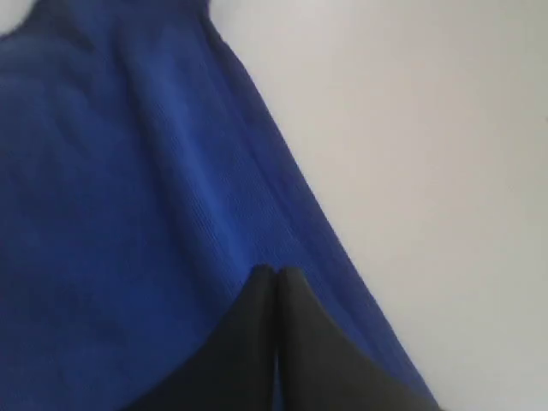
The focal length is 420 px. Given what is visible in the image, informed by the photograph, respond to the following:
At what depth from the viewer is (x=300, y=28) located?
0.730 ft

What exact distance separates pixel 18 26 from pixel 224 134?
0.121 metres

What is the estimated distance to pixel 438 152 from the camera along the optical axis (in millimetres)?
211

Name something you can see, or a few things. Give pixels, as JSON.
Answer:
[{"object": "towel", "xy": [111, 171]}]

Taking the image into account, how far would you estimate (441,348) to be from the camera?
188mm

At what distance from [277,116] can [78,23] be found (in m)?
0.110

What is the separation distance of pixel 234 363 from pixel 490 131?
0.635ft

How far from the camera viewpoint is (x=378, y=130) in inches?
8.34

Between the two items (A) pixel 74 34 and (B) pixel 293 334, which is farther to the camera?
(A) pixel 74 34

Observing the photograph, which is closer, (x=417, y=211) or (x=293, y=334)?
(x=293, y=334)

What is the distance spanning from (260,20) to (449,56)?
101 millimetres

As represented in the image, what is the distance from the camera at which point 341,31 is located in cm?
22.3

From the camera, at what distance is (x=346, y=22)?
225 millimetres

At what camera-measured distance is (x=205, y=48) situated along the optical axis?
21.5 cm

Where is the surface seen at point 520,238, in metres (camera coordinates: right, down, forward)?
(0.117, 0.024, 0.202)

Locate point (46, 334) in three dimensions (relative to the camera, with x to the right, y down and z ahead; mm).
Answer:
(-92, 60, 174)

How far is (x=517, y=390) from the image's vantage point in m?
0.186
